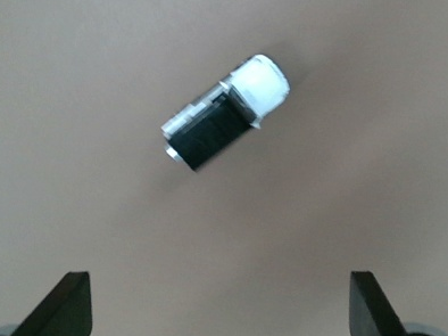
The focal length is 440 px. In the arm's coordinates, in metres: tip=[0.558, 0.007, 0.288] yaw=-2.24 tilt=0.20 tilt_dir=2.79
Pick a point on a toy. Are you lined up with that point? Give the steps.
Toy: pixel (224, 113)
Where the gripper would land: (220, 110)
Error right in the picture ~ 0.003 m
Error up in the picture ~ -0.003 m
Picture right, in the arm's axes = (cos(yaw), sin(yaw)) = (cos(-2.24), sin(-2.24)) = (-0.620, -0.784)
Picture up, in the arm's axes = (-sin(yaw), cos(yaw)) = (0.784, -0.620)
Move = error right * picture right + error up * picture up = 0.003 * (-0.620, -0.784) + (-0.003) * (0.784, -0.620) = (-0.004, 0.000) m
Target = tip + move = (0.558, 0.007) + (-0.004, 0.000) = (0.554, 0.007) m
Distance to move = sqrt((-0.004)**2 + 0.000**2) = 0.004 m
Lined up (within 0.02 m)? 0.004 < 0.02, so yes
